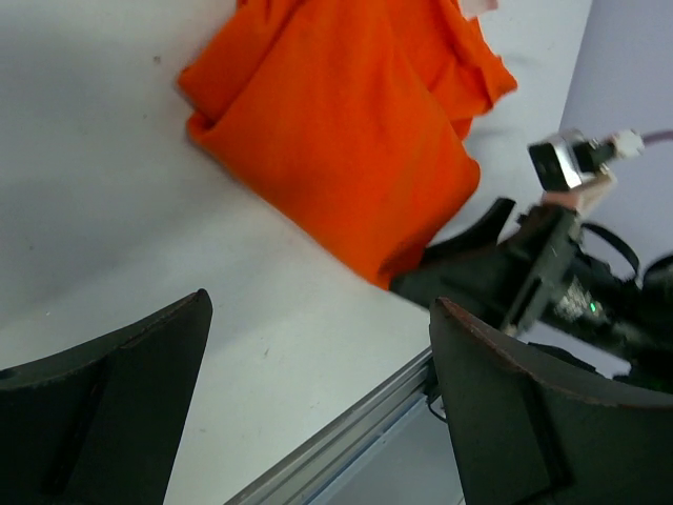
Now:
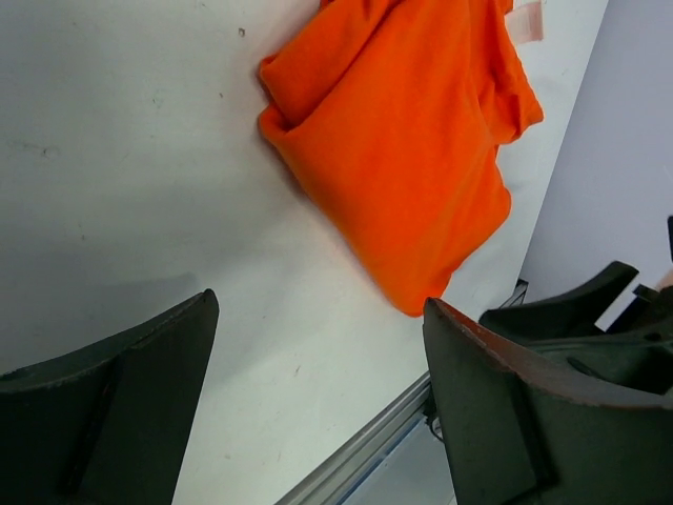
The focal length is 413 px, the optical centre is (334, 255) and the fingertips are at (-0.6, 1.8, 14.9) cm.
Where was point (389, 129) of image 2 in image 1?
[312, 119]
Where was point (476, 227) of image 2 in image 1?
[442, 201]
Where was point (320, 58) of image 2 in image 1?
[228, 63]
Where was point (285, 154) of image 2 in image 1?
[211, 151]
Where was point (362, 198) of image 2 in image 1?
[294, 184]
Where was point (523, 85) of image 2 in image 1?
[485, 56]
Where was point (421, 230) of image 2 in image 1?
[368, 209]
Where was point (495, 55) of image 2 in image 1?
[448, 31]
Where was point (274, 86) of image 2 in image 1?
[193, 93]
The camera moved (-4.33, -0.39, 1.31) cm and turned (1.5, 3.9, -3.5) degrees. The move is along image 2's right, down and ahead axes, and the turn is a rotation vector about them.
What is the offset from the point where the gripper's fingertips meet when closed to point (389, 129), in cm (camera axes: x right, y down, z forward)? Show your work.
Same point in image 1: (312, 119)
Lens distortion: small
Corrected for the turn = (312, 119) rotated by (-1.5, -3.9, 3.5) degrees = (292, 128)
Shift in x = 292 − 389 = -97 px
Pixels from centre = 292 − 334 = -42 px
Depth = (focal length × move right − pixels from centre × move ahead) ÷ shift = (413 × (-4.33) − (-42) × 1.31) ÷ (-97) = (-1788.29 − (-55.02)) ÷ (-97) = -1733.27 ÷ (-97) = 17.9 cm
Right of the camera = (x − centre x) × depth ÷ focal length = (389 − 334) × 17.9 ÷ 413 = 2.4 cm
Down from the camera = (y − centre y) × depth ÷ focal length = (129 − 255) × 17.9 ÷ 413 = -5.5 cm
From the fingertips = (right, down, depth) − fingertips = (2.4, -5.5, 17.9) − (-0.6, 1.8, 14.9) = (3.0, -7.3, 3.0) cm
Between the fingers? no
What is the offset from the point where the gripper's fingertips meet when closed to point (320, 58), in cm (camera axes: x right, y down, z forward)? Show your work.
Same point in image 1: (228, 63)
Lens distortion: small
Corrected for the turn = (228, 63) rotated by (-1.5, -3.9, 3.5) degrees = (211, 66)
Shift in x = 211 − 320 = -109 px
Pixels from centre = 211 − 334 = -123 px
Depth = (focal length × move right − pixels from centre × move ahead) ÷ shift = (413 × (-4.33) − (-123) × 1.31) ÷ (-109) = (-1788.29 − (-161.13)) ÷ (-109) = -1627.16 ÷ (-109) = 14.9 cm
Right of the camera = (x − centre x) × depth ÷ focal length = (320 − 334) × 14.9 ÷ 413 = -0.5 cm
Down from the camera = (y − centre y) × depth ÷ focal length = (58 − 255) × 14.9 ÷ 413 = -7.1 cm
From the fingertips = (right, down, depth) − fingertips = (-0.5, -7.1, 14.9) − (-0.6, 1.8, 14.9) = (0.1, -8.9, 0.0) cm
Between the fingers? no
